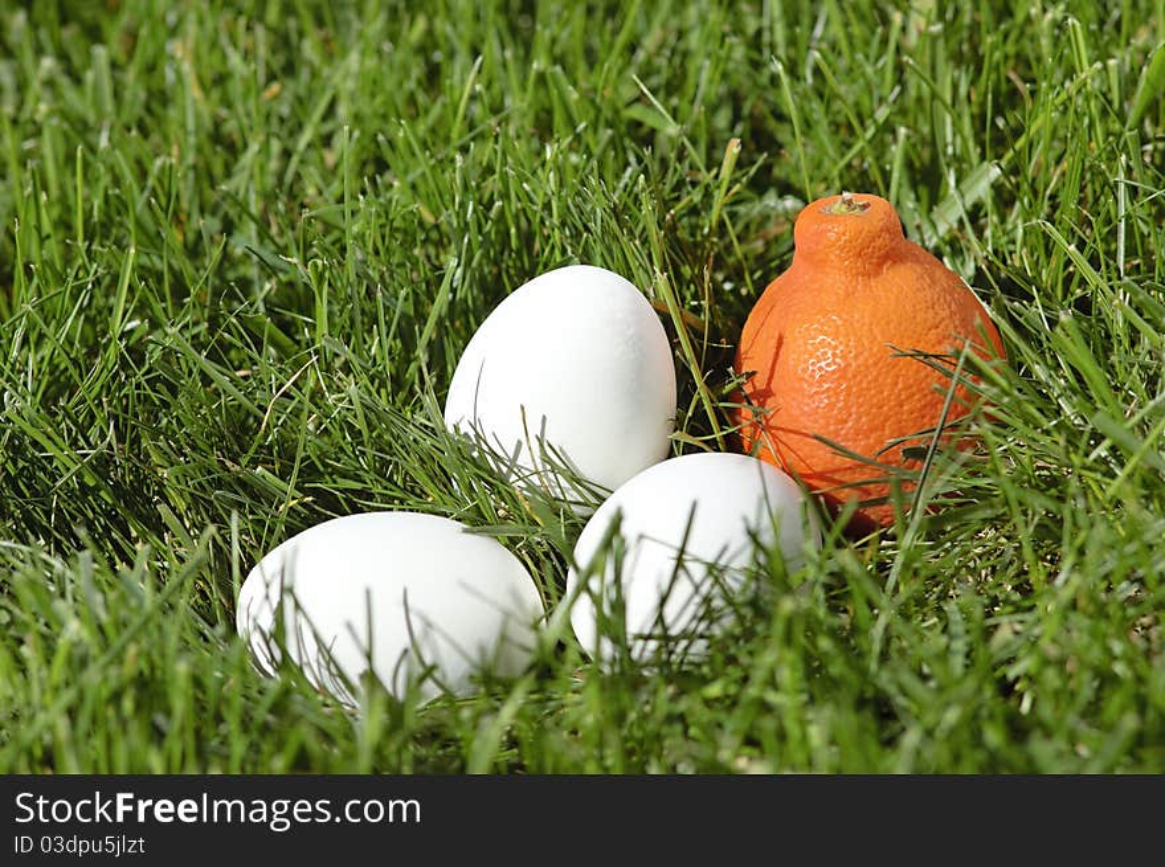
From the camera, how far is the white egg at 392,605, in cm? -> About 34.9 centimetres from the camera.
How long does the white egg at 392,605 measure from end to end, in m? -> I'd put the white egg at 392,605 at 0.056 metres.
